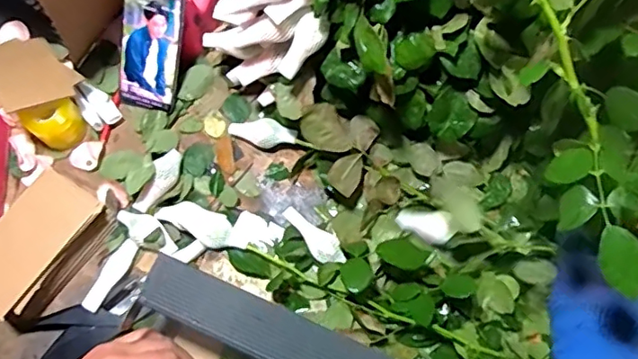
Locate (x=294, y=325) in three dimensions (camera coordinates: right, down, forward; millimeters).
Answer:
(-21, 118, 460)

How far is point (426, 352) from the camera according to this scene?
0.62m

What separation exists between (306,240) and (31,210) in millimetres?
317

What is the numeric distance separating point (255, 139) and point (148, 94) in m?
0.15

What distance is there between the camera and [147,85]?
2.244ft

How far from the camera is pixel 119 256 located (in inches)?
25.44

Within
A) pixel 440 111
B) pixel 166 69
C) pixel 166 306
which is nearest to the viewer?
pixel 166 306

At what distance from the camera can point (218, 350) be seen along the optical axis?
0.54 metres

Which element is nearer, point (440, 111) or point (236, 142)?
point (440, 111)

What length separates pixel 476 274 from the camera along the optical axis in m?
0.62

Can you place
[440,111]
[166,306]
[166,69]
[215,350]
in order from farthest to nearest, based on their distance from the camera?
[166,69], [440,111], [215,350], [166,306]

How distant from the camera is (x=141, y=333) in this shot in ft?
1.70

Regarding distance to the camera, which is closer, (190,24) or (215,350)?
(215,350)

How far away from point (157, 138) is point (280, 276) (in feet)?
0.77

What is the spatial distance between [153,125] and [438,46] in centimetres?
36.6

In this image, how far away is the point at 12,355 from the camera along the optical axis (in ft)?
2.05

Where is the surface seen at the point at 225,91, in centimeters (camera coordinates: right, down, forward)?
(-12.1, -11.4, 70.8)

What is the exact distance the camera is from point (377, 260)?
61.0 cm

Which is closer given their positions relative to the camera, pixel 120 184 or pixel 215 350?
pixel 215 350

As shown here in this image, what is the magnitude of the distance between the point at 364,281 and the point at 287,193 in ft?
0.55

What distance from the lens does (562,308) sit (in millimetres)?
491

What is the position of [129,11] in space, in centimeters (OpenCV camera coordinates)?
(-22.6, -20.0, 64.1)

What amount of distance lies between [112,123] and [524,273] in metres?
0.51
